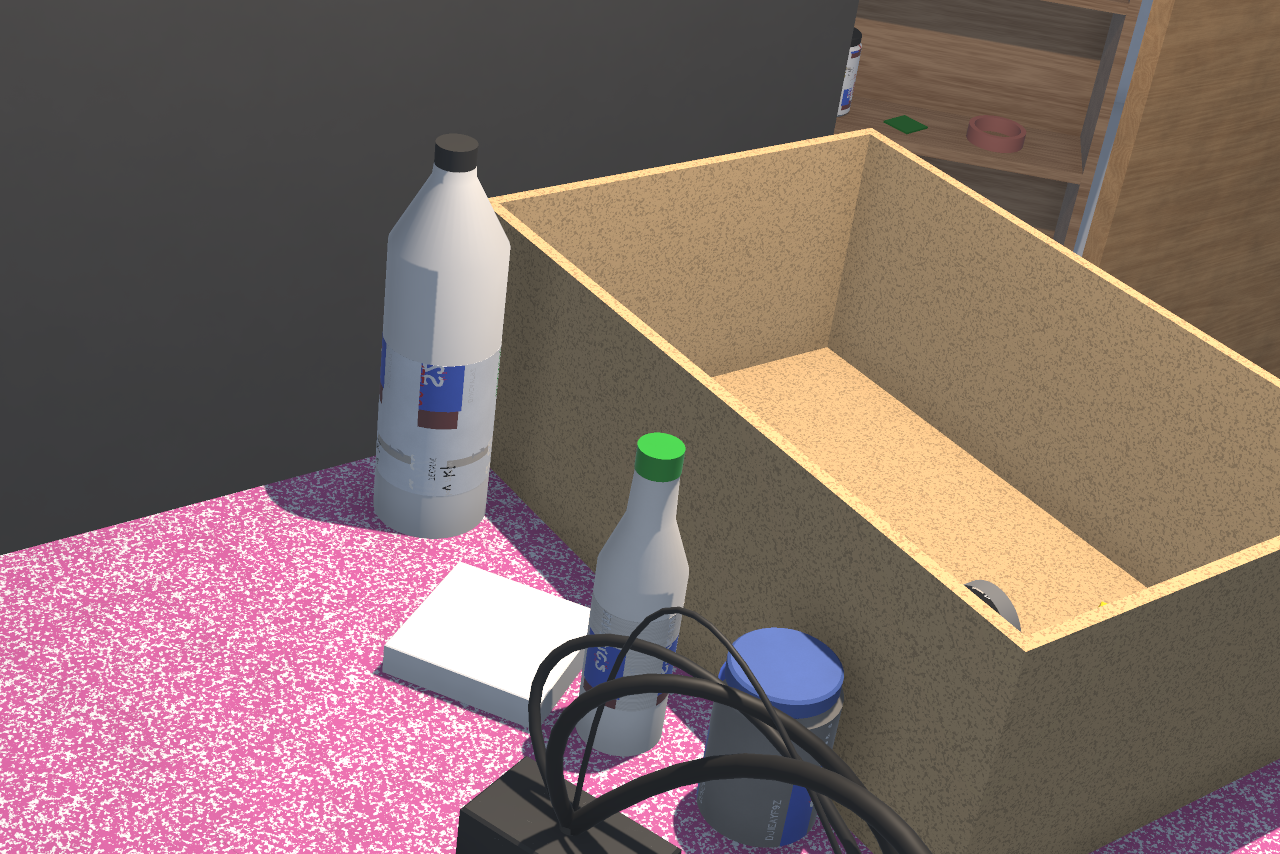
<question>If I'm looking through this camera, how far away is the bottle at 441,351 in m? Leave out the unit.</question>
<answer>1.36</answer>
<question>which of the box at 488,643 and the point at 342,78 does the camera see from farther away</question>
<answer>point at 342,78</answer>
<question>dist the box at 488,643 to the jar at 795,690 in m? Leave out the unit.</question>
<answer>0.26</answer>
